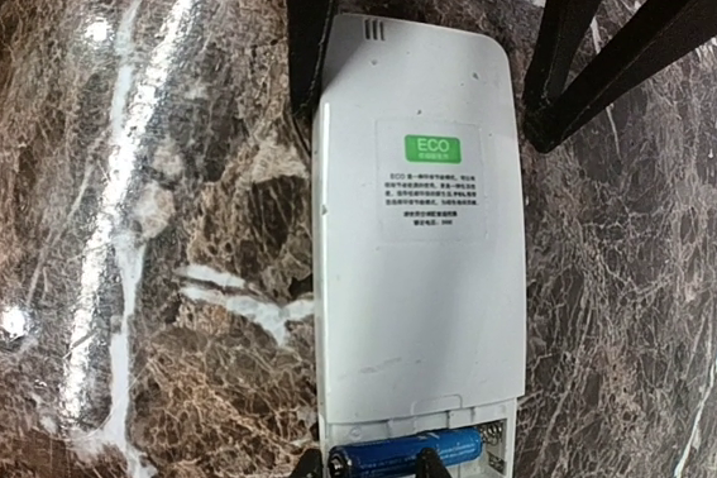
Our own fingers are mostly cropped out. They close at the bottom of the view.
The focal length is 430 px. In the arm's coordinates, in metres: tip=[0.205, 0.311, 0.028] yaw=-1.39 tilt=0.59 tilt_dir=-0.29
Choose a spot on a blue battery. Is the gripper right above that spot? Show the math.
Blue battery: at (367, 463)
Going straight down, the gripper lands at: (369, 465)
Gap right in the picture ≈ -0.001 m
Gap up in the picture ≈ 0.003 m
Picture right, in the arm's axes = (cos(yaw), sin(yaw)) = (cos(-1.39), sin(-1.39)) = (0.180, -0.984)
Picture up, in the arm's axes = (-sin(yaw), cos(yaw)) = (0.984, 0.180)
Move = gap right × picture right + gap up × picture up = -0.001 × (0.180, -0.984) + 0.003 × (0.984, 0.180) = (0.003, 0.002) m
New position = tip + move = (0.205, 0.311) + (0.003, 0.002) = (0.208, 0.313) m
Distance to move = √(0.003² + 0.002²) = 0.004 m
Lined up (within 0.02 m)? 0.004 < 0.02, so yes
